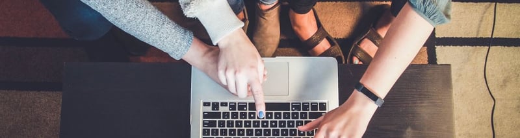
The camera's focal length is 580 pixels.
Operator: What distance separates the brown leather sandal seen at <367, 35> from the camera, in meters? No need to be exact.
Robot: 1.8
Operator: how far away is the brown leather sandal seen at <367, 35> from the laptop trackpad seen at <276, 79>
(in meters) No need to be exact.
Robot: 0.6
